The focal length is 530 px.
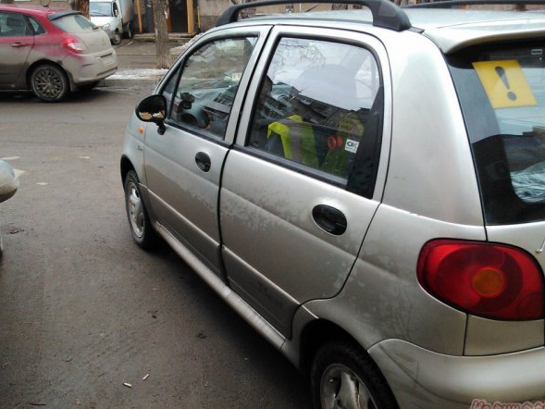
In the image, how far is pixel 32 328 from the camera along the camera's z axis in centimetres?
326

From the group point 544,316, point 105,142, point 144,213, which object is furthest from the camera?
point 105,142

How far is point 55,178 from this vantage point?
6.15 metres

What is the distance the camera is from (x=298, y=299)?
2211mm

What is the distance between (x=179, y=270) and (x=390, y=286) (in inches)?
99.3

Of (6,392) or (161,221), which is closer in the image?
(6,392)

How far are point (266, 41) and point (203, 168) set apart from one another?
0.75 meters

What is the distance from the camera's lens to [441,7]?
116 inches

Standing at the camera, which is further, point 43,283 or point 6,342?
point 43,283

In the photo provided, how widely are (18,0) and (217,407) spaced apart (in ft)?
97.8

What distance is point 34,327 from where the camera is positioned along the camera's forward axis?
3.28 m

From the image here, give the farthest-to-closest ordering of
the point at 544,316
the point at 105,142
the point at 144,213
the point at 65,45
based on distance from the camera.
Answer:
1. the point at 65,45
2. the point at 105,142
3. the point at 144,213
4. the point at 544,316

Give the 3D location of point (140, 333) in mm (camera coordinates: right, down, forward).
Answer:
(-808, 789, 3207)

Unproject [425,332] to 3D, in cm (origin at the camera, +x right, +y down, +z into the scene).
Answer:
(48, 40, 164)

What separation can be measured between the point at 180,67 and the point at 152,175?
2.48 feet

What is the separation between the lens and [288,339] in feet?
7.89

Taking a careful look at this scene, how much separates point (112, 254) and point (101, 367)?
4.90 feet

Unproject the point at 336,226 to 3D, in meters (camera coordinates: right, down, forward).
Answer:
(0.24, 0.08, 1.93)

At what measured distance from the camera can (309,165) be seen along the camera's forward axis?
2.25 metres

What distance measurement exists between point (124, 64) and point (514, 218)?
16.3 meters

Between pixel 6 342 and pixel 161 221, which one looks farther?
pixel 161 221

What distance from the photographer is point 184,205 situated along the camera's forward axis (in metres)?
3.17

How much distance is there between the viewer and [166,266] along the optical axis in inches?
159
